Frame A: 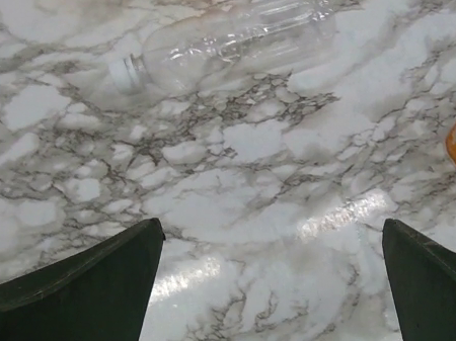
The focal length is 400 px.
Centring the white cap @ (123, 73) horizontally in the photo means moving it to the right.
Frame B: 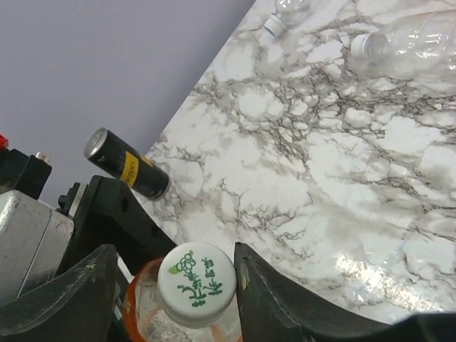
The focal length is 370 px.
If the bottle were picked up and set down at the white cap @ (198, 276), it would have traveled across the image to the left.
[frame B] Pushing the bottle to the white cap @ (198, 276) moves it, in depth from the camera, closer
